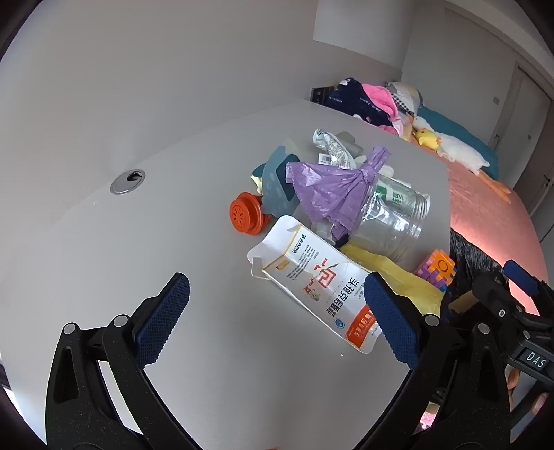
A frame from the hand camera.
The distance of the surface at (225, 118) from the surface at (174, 300) is about 43.5 cm.
The real-world distance between the surface at (212, 217) and the surface at (401, 232) is approximately 20.6 cm.
Straight-line distance, the surface at (411, 92) to the surface at (195, 271): 224.7 cm.
The distance from the camera to the surface at (174, 300) is 8.5 cm.
